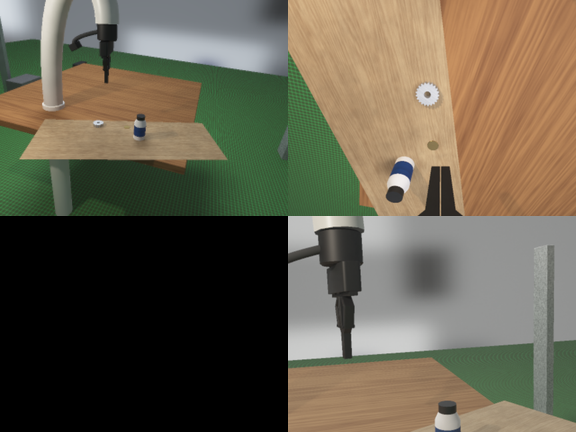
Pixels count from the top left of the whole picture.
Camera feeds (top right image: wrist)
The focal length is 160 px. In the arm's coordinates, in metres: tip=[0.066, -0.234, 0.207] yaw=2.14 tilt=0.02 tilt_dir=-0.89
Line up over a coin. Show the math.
Coin: at (432, 145)
Going straight down, the gripper lands at: (442, 106)
Offset right in the image ≈ -0.020 m
Offset up in the image ≈ -0.086 m
Image right, in the arm's axes = (cos(yaw), sin(yaw)) = (cos(2.14), sin(2.14)) = (-0.539, 0.842)
Image up, in the arm's axes = (-sin(yaw), cos(yaw)) = (-0.842, -0.539)
Move = offset right × image right + offset up × image up = -0.020 × (-0.539, 0.842) + (-0.086) × (-0.842, -0.539) = (0.083, 0.030) m
New position = tip + move = (0.066, -0.234) + (0.083, 0.030) = (0.149, -0.204) m
Distance to move = √(0.083² + 0.030²) = 0.088 m
Lined up to begin with (within 0.02 m)? 0.088 ≥ 0.02, so no
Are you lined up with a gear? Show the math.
Gear: at (427, 98)
Going straight down, the gripper lands at: (442, 106)
Offset right in the image ≈ -0.026 m
Offset up in the image ≈ 0.018 m
Image right, in the arm's axes = (cos(yaw), sin(yaw)) = (cos(2.14), sin(2.14)) = (-0.539, 0.842)
Image up, in the arm's axes = (-sin(yaw), cos(yaw)) = (-0.842, -0.539)
Move = offset right × image right + offset up × image up = -0.026 × (-0.539, 0.842) + 0.018 × (-0.842, -0.539) = (-0.001, -0.032) m
New position = tip + move = (0.066, -0.234) + (-0.001, -0.032) = (0.065, -0.266) m
Distance to move = √((-0.001)² + (-0.032)²) = 0.032 m
Lined up (within 0.02 m)? 0.032 ≥ 0.02, so no
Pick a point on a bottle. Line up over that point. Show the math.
Bottle: at (400, 179)
Going straight down, the gripper lands at: (442, 106)
Offset right in the image ≈ -0.077 m
Offset up in the image ≈ -0.120 m
Image right, in the arm's axes = (cos(yaw), sin(yaw)) = (cos(2.14), sin(2.14)) = (-0.539, 0.842)
Image up, in the arm's axes = (-sin(yaw), cos(yaw)) = (-0.842, -0.539)
Move = offset right × image right + offset up × image up = -0.077 × (-0.539, 0.842) + (-0.120) × (-0.842, -0.539) = (0.143, 0.000) m
New position = tip + move = (0.066, -0.234) + (0.143, 0.000) = (0.209, -0.234) m
Distance to move = √(0.143² + 0.000²) = 0.143 m
Lined up to begin with (within 0.02 m)? 0.143 ≥ 0.02, so no
